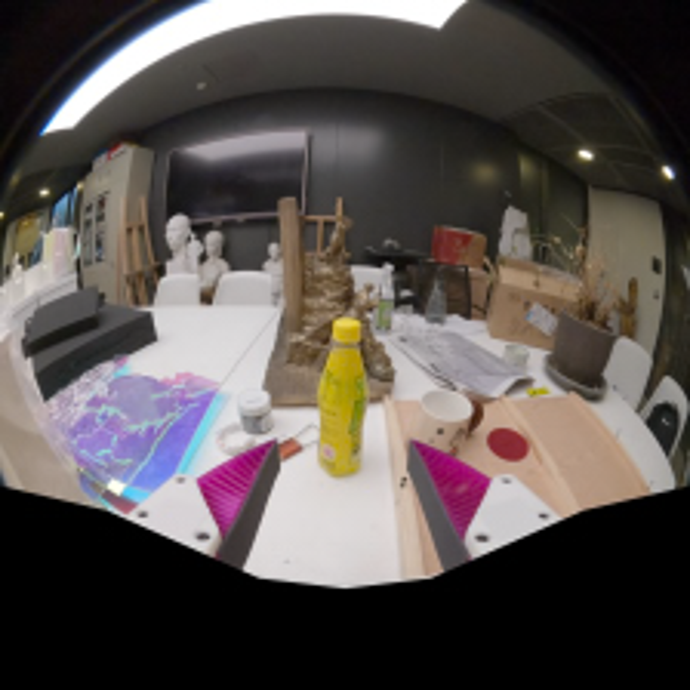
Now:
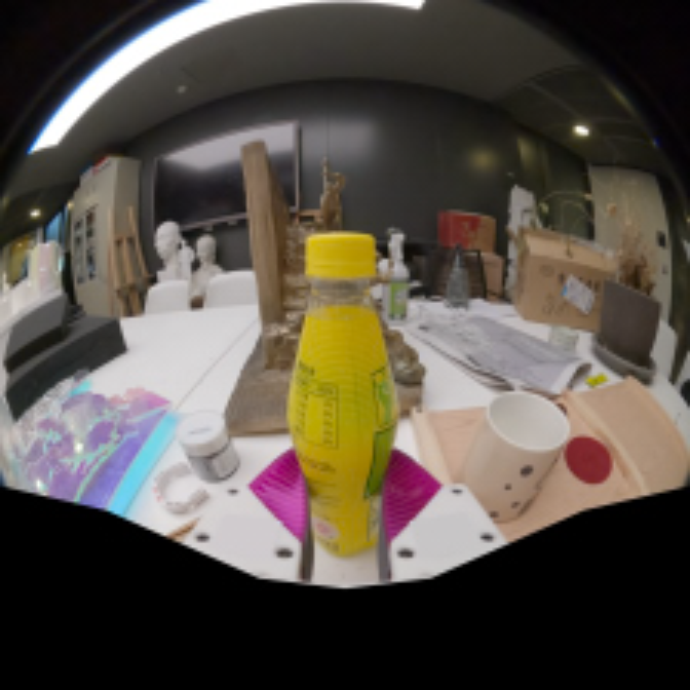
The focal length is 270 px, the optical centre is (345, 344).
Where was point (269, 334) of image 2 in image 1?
[291, 339]
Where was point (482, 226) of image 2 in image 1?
[473, 243]
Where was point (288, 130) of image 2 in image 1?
[299, 137]
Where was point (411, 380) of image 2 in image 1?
[385, 377]
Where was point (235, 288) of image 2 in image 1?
[245, 287]
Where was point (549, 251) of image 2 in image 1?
[519, 281]
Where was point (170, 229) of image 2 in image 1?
[182, 222]
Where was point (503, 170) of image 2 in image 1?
[501, 188]
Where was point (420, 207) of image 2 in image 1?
[417, 220]
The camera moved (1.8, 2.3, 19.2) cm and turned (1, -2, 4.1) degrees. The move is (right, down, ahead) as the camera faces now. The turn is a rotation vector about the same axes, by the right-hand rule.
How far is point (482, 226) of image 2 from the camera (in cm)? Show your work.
Match in image 1: (473, 243)
Lens distortion: too large to triangulate
Estimated depth ≈ 175.7 cm
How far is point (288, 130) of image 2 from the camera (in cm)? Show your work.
Match in image 1: (299, 137)
Lens distortion: too large to triangulate
Estimated depth ≈ 172.6 cm
